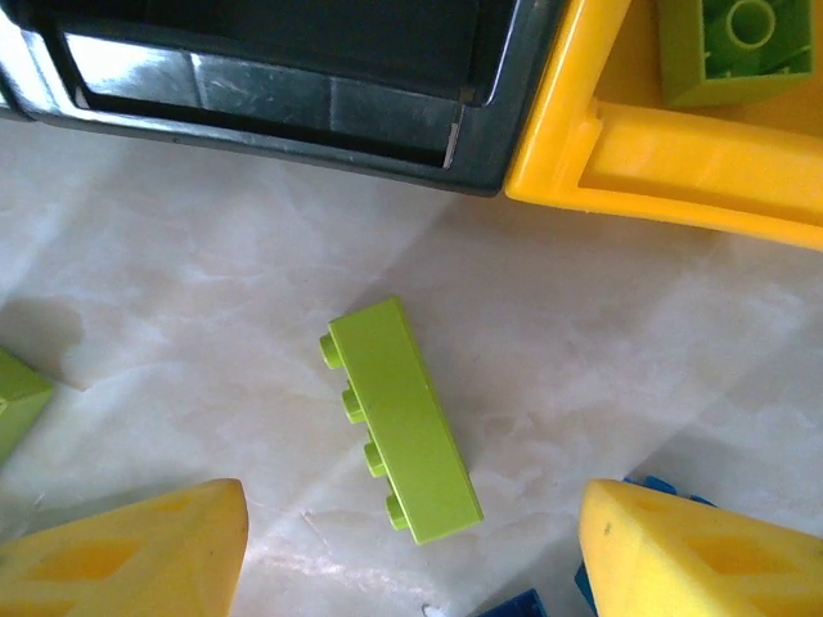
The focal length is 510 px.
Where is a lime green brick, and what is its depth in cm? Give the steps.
Location: (390, 395)
Edges: (356, 313), (443, 535)
Size in pixels = √((443 - 356)² + (535 - 313)²) = 238 px
Physical size ≈ 6.7 cm
Depth = focal length × physical size / size in pixels = 510 × 6.7 / 238 = 14.4 cm
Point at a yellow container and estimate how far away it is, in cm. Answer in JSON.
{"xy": [733, 167], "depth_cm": 11.9}
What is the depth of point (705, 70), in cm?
14.1
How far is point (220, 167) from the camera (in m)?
0.16
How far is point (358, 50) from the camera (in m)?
0.15
